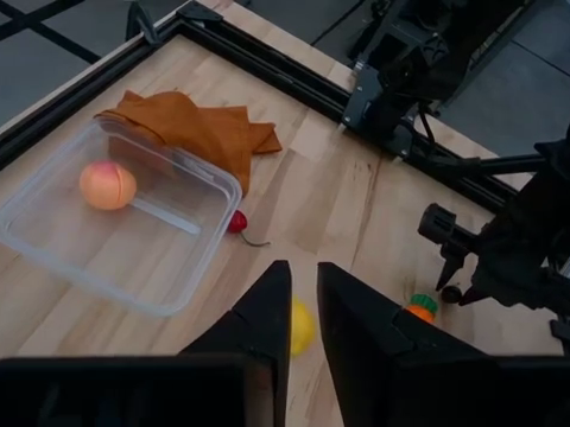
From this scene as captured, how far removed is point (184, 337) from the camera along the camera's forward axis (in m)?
0.354

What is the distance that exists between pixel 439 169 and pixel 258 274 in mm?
388

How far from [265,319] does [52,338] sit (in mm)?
319

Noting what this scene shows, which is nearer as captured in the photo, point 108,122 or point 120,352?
point 120,352

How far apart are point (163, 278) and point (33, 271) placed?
114 mm

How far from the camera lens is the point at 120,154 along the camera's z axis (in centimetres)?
42.3

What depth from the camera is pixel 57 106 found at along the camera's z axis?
44.2 cm

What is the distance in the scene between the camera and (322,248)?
0.480 meters

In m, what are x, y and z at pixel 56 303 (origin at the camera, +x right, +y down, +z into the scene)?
(-0.202, 0.079, 0.328)

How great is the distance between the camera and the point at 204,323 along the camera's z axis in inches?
14.56

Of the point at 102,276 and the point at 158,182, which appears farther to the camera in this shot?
the point at 158,182

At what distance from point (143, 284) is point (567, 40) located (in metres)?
6.041

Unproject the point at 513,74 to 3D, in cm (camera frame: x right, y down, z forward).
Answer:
(208.1, -127.3, 357.3)

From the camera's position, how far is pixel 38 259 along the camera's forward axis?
308 mm

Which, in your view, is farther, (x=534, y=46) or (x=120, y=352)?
(x=534, y=46)

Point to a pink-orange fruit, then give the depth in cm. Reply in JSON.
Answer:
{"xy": [107, 185], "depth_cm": 36.7}

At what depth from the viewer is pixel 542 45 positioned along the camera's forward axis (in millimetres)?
4300

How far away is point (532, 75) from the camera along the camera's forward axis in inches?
147.32
